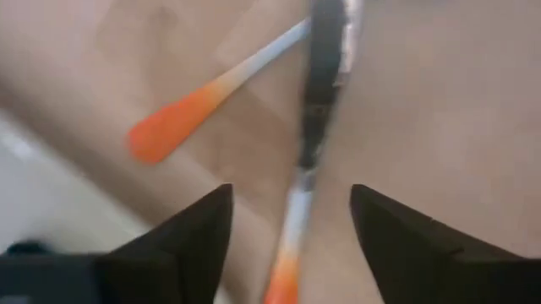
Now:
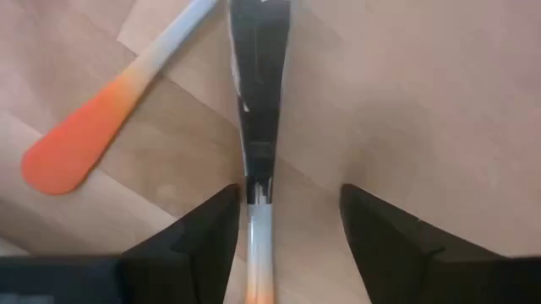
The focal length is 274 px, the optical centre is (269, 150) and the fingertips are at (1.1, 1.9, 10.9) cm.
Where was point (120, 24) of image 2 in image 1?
[216, 45]
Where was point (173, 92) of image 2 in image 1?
[250, 100]
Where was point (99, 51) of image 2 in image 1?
[198, 63]
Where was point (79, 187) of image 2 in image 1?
[163, 159]
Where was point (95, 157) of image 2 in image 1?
[180, 139]
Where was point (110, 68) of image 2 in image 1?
[203, 77]
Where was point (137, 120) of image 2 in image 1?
[217, 116]
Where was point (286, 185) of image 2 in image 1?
[324, 179]
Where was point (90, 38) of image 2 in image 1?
[193, 53]
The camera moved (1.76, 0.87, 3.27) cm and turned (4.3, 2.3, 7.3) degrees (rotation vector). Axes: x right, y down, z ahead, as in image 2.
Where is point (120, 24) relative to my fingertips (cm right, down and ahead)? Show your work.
In image 1: (216, 45)
Lens distortion: small
Without the rotation = (216, 45) rotated by (-4.3, -2.3, -7.3) degrees = (194, 75)
Shift in x = 194 - 120 = 74 px
Pixels from centre = 194 - 269 = -75 px
Depth = (focal length * move right - pixels from centre * move ahead) / shift = (274 * 1.76 - (-75) * 3.27) / 74 = (482.24 - (-245.25)) / 74 = 727.49 / 74 = 9.8 cm
Right of the camera = (x - centre x) * depth / focal length = (120 - 269) * 9.8 / 274 = -5.3 cm
Down from the camera = (y - centre y) * depth / focal length = (24 - 150) * 9.8 / 274 = -4.5 cm
Offset = (right, down, depth) - fingertips = (-5.3, -4.5, 9.8) - (1.1, 1.9, 10.9) = (-6.4, -6.4, -1.1) cm
Would closing now pinch that exact spot? no
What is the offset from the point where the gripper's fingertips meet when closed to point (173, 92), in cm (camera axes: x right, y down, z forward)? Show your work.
In image 1: (250, 100)
Lens distortion: small
Without the rotation = (250, 100) rotated by (-4.3, -2.3, -7.3) degrees = (234, 124)
Shift in x = 234 - 173 = 61 px
Pixels from centre = 234 - 269 = -35 px
Depth = (focal length * move right - pixels from centre * move ahead) / shift = (274 * 1.76 - (-35) * 3.27) / 61 = (482.24 - (-114.45)) / 61 = 596.69 / 61 = 9.8 cm
Right of the camera = (x - centre x) * depth / focal length = (173 - 269) * 9.8 / 274 = -3.4 cm
Down from the camera = (y - centre y) * depth / focal length = (92 - 150) * 9.8 / 274 = -2.1 cm
Offset = (right, down, depth) - fingertips = (-3.4, -2.1, 9.8) - (1.1, 1.9, 10.9) = (-4.5, -4.0, -1.1) cm
Would closing now pinch that exact spot? no
